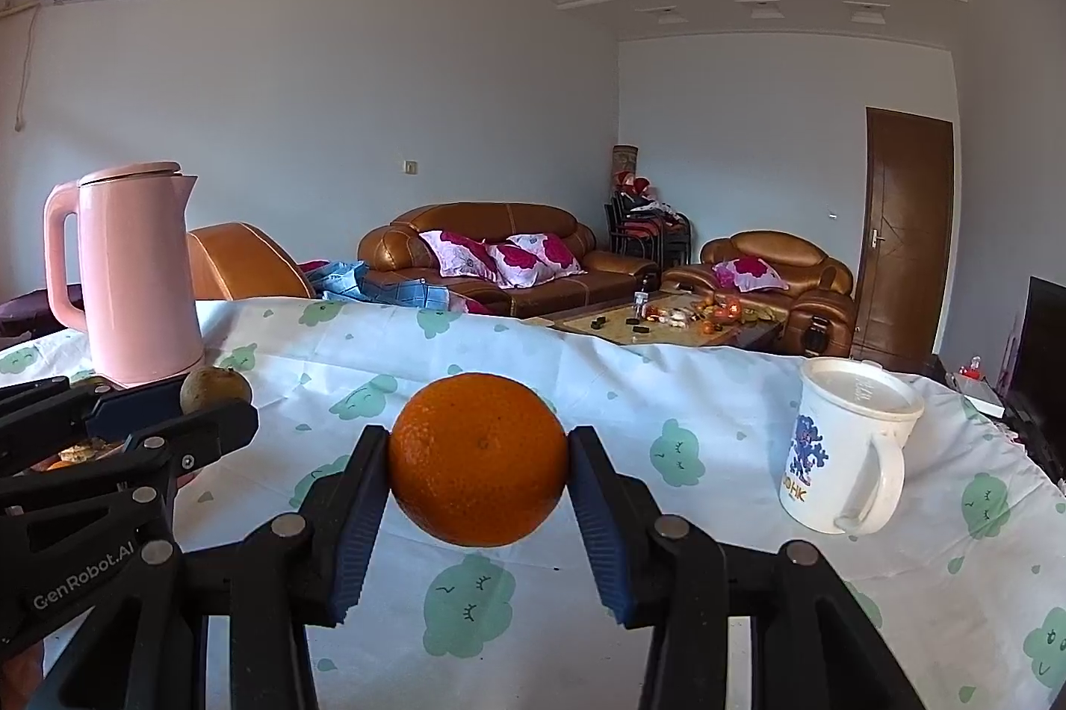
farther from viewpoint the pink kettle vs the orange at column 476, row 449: pink kettle
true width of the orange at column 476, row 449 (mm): 43
